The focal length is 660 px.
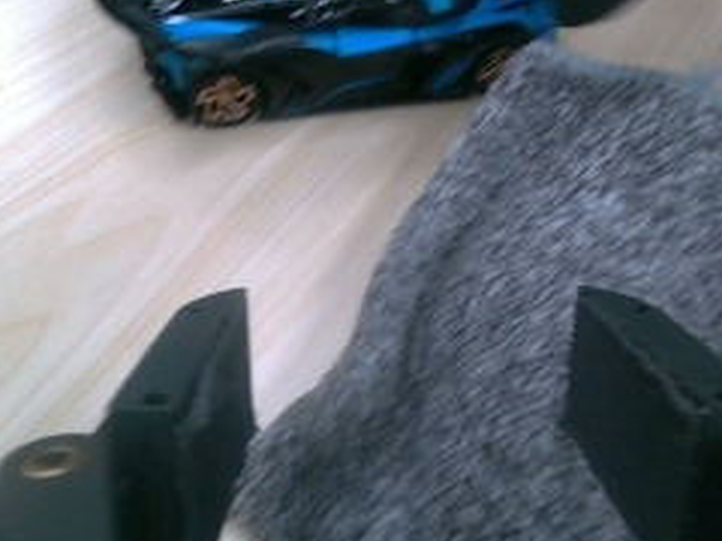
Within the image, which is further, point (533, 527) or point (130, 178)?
point (130, 178)

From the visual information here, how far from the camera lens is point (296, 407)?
0.438ft

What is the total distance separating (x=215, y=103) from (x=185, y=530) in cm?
15.0

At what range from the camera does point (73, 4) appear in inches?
8.94

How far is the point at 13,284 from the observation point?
0.165m

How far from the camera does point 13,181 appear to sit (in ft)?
0.598

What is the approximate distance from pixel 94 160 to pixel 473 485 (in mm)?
141

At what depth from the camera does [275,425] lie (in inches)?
5.03

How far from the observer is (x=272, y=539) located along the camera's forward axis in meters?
0.132

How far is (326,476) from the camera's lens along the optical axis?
0.118 meters

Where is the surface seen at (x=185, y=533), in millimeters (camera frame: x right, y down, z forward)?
(-18, 27, 67)

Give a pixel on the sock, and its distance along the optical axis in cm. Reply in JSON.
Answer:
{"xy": [509, 317], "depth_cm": 13.2}

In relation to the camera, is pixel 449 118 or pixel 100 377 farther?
pixel 449 118

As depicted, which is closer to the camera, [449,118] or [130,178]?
[130,178]

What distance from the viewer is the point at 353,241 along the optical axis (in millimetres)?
185

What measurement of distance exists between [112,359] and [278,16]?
108 millimetres

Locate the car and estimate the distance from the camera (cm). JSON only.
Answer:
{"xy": [314, 13], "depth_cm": 19.4}

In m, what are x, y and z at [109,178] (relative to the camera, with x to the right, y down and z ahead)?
(-0.072, -0.026, 0.187)
